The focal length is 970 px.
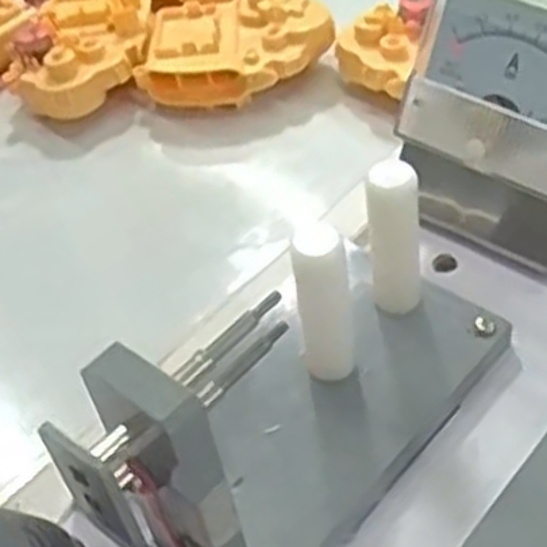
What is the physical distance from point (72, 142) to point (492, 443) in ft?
1.01

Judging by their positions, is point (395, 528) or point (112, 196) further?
point (112, 196)

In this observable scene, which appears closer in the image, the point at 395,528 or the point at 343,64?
the point at 395,528

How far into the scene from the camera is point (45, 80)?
0.50m

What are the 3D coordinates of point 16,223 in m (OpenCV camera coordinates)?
(-0.126, -0.025, 0.485)

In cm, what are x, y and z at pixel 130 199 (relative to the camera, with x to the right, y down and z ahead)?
(-7.1, -3.7, 48.7)

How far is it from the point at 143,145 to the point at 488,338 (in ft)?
0.87

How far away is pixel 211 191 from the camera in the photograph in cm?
49.4

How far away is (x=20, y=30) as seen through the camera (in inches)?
20.53

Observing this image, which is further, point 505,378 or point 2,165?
point 2,165

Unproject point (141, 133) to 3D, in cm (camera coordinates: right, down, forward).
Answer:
(-6.9, -7.3, 51.0)

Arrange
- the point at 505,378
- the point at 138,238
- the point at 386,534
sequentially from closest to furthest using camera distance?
the point at 386,534, the point at 505,378, the point at 138,238

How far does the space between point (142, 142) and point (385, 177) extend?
0.861 ft

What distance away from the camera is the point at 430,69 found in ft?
1.04

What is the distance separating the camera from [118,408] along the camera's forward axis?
0.20 meters

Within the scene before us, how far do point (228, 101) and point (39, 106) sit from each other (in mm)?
100

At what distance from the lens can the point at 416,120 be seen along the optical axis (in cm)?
31.8

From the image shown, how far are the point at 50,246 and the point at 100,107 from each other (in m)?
0.08

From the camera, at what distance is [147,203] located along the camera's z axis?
19.15 inches

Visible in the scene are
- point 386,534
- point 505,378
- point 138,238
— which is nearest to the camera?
point 386,534

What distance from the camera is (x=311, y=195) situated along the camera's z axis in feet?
1.62

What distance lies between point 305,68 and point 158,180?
0.10m

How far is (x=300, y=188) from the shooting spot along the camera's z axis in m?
0.49
